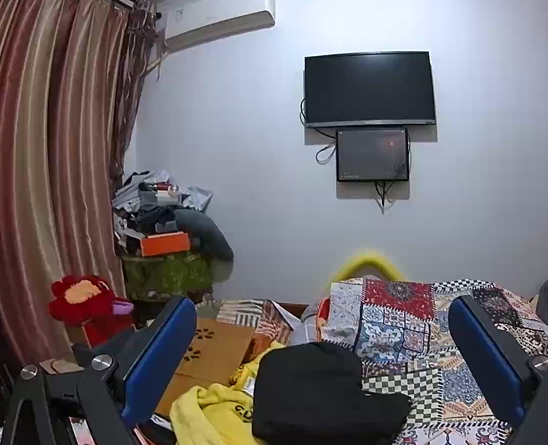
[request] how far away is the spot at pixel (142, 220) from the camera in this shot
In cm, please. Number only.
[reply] 163.1
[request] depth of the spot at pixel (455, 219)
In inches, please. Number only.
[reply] 57.7
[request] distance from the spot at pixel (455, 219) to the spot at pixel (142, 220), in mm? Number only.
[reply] 1766
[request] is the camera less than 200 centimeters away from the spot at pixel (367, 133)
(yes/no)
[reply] Yes.
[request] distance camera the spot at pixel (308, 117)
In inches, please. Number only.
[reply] 63.2
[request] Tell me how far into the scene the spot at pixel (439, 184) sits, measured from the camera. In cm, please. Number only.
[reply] 147.2
